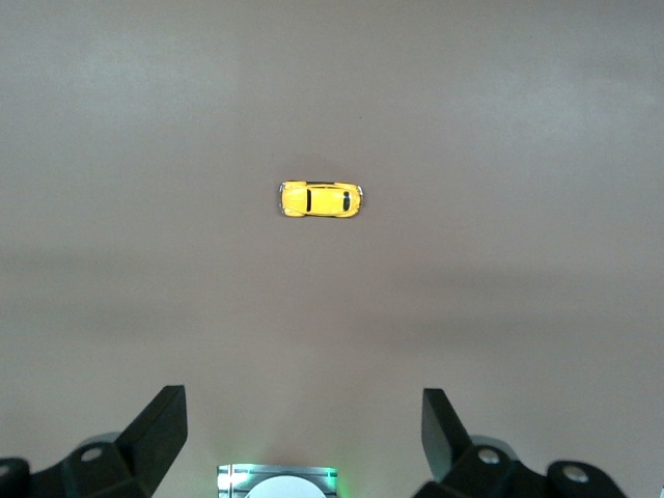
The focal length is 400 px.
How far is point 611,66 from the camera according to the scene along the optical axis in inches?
21.04

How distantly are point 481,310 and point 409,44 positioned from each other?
392mm

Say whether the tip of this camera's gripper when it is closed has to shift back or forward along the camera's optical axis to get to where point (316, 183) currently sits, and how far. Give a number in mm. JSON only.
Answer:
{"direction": "forward", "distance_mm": 385}

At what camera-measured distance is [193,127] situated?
0.533 meters

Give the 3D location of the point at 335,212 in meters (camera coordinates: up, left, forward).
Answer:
(0.052, -0.001, 0.544)

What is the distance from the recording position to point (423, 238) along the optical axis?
0.580 m

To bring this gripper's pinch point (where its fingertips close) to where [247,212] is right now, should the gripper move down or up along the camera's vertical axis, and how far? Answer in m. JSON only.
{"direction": "up", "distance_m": 0.114}

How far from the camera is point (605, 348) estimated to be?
2.069ft

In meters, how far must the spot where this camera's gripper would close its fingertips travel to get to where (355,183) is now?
0.426

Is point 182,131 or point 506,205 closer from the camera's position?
point 182,131

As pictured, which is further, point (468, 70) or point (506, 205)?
point (506, 205)

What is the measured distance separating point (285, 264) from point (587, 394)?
53.4cm

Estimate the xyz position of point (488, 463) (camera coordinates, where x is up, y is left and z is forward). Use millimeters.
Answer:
(-54, -39, 101)

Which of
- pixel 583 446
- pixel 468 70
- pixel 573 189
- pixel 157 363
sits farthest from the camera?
pixel 583 446

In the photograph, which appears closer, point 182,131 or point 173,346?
point 182,131

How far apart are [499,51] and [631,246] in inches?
13.72

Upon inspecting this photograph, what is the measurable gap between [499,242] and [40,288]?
0.669m

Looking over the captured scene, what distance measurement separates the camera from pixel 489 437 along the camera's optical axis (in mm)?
660

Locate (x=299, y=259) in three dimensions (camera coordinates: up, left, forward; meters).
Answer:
(-0.013, 0.051, 0.581)

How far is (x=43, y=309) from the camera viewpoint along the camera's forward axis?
1.909 feet

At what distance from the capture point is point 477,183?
564 millimetres

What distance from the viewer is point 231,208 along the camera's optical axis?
1.836 ft

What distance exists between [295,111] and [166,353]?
1.320 ft

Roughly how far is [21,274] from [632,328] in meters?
0.922

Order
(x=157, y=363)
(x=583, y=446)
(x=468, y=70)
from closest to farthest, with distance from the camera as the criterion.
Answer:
(x=468, y=70) → (x=157, y=363) → (x=583, y=446)

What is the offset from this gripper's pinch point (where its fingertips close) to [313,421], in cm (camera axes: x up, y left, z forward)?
(-21.4, 2.2, 47.7)

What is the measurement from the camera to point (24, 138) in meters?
0.527
